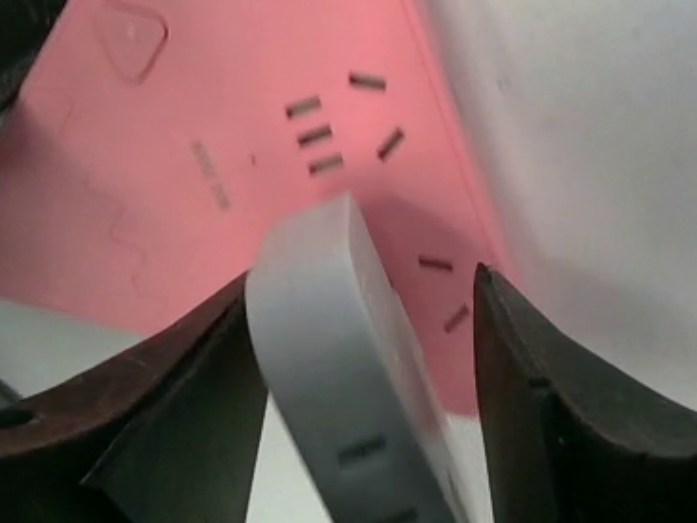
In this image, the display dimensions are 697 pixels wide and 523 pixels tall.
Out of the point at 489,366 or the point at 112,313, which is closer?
the point at 489,366

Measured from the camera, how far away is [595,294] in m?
0.19

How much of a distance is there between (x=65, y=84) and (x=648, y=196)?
133mm

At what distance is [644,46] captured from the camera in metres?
0.16

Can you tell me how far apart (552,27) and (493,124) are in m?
0.03

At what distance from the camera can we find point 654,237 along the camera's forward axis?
0.582 feet

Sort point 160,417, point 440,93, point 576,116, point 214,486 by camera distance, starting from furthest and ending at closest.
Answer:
1. point 576,116
2. point 440,93
3. point 214,486
4. point 160,417

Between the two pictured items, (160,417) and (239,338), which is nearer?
(160,417)

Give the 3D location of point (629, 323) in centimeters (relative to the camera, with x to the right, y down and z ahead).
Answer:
(7.2, 1.6, 18.9)

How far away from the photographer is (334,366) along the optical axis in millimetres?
108

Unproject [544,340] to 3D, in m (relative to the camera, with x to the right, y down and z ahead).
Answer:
(0.027, 0.011, 0.104)

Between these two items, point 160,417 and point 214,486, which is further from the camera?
point 214,486

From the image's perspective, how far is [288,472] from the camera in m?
0.24

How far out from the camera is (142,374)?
95 mm

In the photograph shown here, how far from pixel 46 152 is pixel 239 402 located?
7.5 centimetres

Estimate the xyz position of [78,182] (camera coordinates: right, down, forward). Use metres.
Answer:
(-0.058, -0.017, 0.162)

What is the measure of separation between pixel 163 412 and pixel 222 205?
3.15 inches

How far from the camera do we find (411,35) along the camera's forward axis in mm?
142

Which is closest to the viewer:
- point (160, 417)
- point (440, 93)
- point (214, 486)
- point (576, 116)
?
point (160, 417)

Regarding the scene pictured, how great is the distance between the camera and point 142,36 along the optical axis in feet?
0.48

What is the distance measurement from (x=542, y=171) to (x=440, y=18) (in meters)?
0.04

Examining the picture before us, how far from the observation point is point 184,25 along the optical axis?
14.6 cm
